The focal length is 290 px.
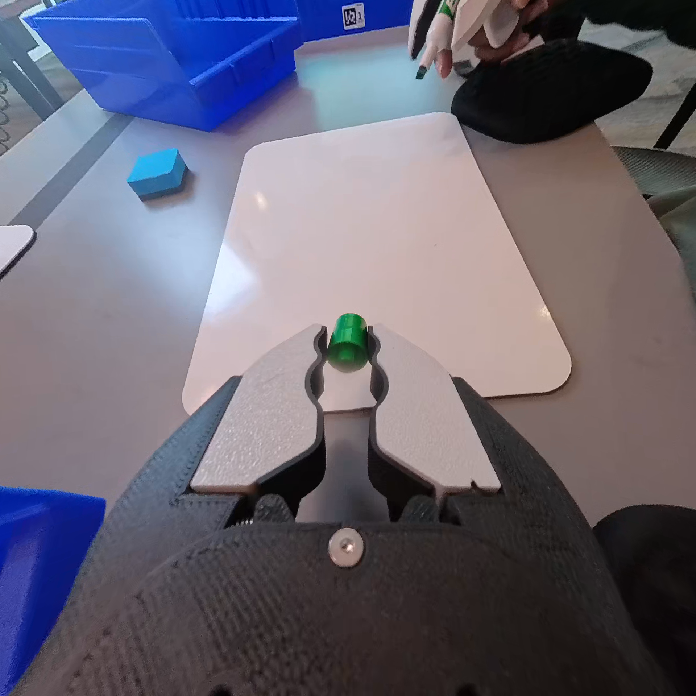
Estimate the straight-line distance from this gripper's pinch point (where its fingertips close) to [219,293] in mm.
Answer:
133

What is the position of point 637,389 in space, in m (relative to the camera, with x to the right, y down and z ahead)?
(0.150, 0.022, 0.151)

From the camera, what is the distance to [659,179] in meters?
0.323

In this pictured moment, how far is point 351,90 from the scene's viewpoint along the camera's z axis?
379 mm

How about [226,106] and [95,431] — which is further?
[226,106]

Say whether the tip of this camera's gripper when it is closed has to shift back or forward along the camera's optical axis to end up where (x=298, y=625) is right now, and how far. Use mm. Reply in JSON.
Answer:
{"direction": "back", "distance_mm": 103}

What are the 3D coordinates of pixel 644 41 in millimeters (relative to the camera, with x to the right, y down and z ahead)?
(1903, -1968, 1873)

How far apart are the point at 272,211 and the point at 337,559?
0.281 meters

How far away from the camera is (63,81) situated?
3198mm

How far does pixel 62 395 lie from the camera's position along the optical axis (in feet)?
0.653

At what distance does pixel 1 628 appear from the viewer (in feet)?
0.313

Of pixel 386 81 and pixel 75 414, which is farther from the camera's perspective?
pixel 386 81

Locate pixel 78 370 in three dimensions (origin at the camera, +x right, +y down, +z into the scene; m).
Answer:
(-0.192, 0.016, 0.208)

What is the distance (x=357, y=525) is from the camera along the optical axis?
0.053m

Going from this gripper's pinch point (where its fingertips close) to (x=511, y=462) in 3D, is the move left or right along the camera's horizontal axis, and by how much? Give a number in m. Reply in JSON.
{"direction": "right", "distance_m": 0.039}

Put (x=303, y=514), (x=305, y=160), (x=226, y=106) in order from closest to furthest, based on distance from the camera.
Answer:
1. (x=303, y=514)
2. (x=305, y=160)
3. (x=226, y=106)

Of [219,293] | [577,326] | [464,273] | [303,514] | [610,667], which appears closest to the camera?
[610,667]

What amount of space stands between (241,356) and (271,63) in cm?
43.9

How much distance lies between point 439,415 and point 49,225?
1.450 feet

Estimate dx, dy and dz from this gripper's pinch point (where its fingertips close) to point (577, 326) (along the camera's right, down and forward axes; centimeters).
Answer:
(13.7, -0.4, 2.9)

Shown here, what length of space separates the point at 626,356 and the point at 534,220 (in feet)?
0.386

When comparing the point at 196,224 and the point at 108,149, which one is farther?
the point at 108,149

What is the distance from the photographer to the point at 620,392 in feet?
0.498

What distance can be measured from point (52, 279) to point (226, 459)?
12.72 inches

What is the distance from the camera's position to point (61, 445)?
18.1cm

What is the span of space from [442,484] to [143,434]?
0.185m

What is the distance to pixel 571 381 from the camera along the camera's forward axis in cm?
15.8
